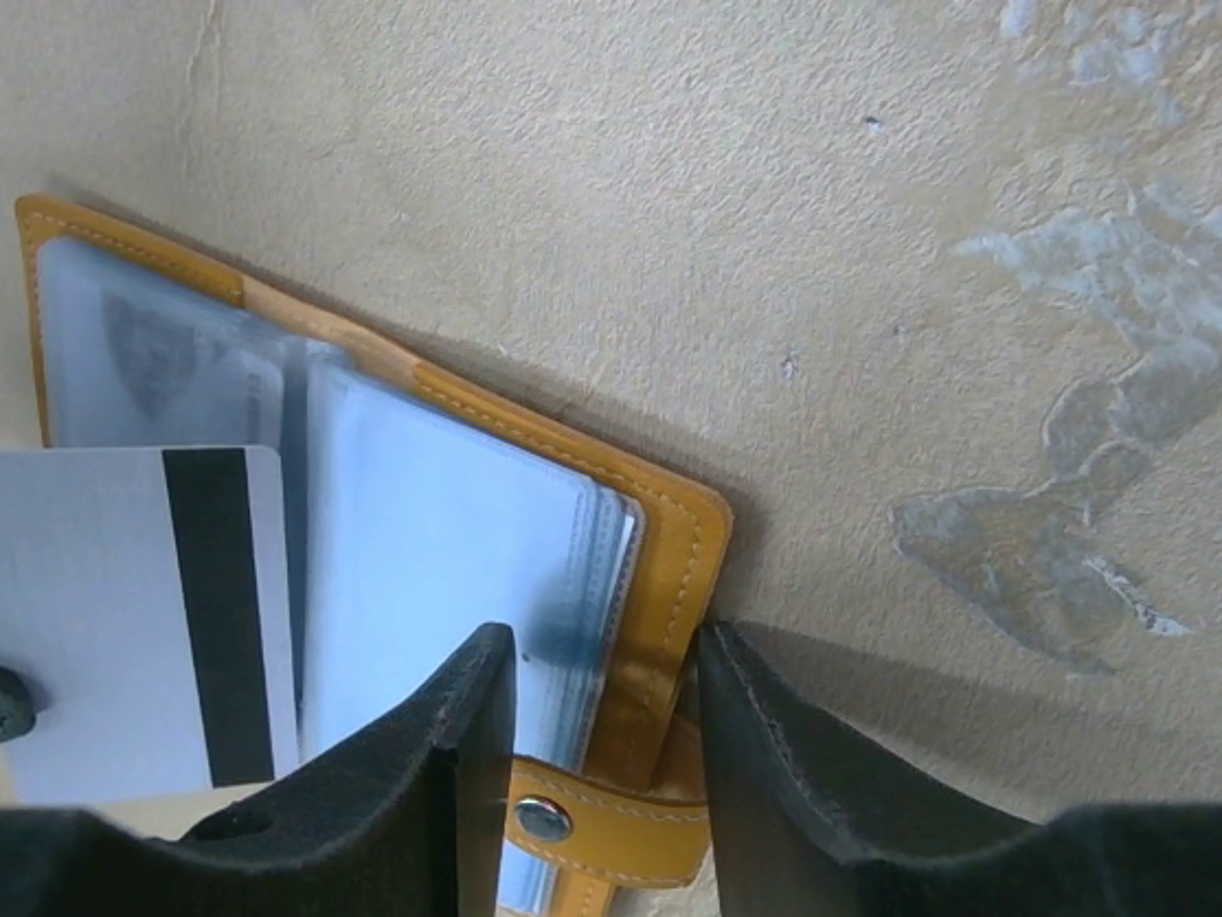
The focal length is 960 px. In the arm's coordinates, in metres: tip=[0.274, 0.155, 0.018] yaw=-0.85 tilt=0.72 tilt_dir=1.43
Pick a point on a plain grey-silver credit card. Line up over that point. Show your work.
Plain grey-silver credit card: pixel (108, 547)
Spot straight below the gripper: (604, 639)
Offset right in the image ≈ -0.084 m
Offset up in the image ≈ 0.009 m
Image right, in the arm's axes = (cos(yaw), sin(yaw)) = (cos(-0.85), sin(-0.85)) = (0.660, -0.751)
Image up, in the arm's axes = (-sin(yaw), cos(yaw)) = (0.751, 0.660)
Move = offset right * image right + offset up * image up = -0.084 * (0.660, -0.751) + 0.009 * (0.751, 0.660) = (-0.049, 0.069) m
Target = tip + move = (0.274, 0.155) + (-0.049, 0.069) = (0.225, 0.224) m
Length of the move = sqrt((-0.049)^2 + 0.069^2) = 0.085 m
Lined up to begin with (within 0.02 m)? 0.085 >= 0.02, so no
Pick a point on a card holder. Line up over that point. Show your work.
Card holder: pixel (626, 839)
Spot straight below the gripper: (604, 639)
Offset right in the image ≈ 0.006 m
Offset up in the image ≈ -0.032 m
Image right, in the arm's axes = (cos(yaw), sin(yaw)) = (cos(-0.85), sin(-0.85)) = (0.660, -0.751)
Image up, in the arm's axes = (-sin(yaw), cos(yaw)) = (0.751, 0.660)
Move = offset right * image right + offset up * image up = 0.006 * (0.660, -0.751) + (-0.032) * (0.751, 0.660) = (-0.020, -0.026) m
Target = tip + move = (0.274, 0.155) + (-0.020, -0.026) = (0.254, 0.129) m
Length of the move = sqrt((-0.020)^2 + (-0.026)^2) = 0.033 m
Lined up to begin with (within 0.02 m)? 0.033 >= 0.02, so no
